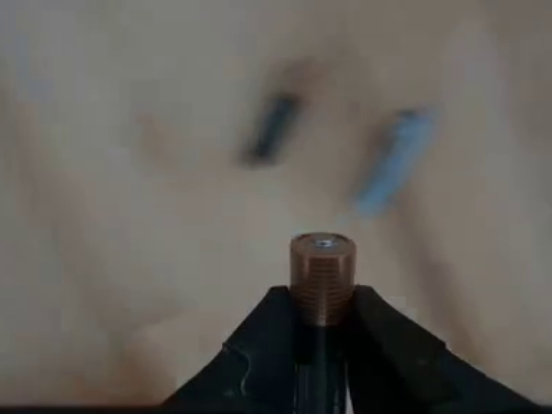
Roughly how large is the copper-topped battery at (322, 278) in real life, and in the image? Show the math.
Physical size ≈ 2.0 cm
Endpoints: (322, 232), (322, 325)
Size in pixels = 325 − 232 = 93 px
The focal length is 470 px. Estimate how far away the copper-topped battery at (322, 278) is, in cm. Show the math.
Depth = focal length × physical size ÷ size in pixels = 470 × 2.0 ÷ 93 = 10.1 cm
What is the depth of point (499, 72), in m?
0.172
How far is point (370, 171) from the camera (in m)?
0.187
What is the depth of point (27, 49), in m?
0.184
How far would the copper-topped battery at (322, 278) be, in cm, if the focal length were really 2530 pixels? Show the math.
Depth = focal length × physical size ÷ size in pixels = 2530 × 2.0 ÷ 93 = 54.4 cm
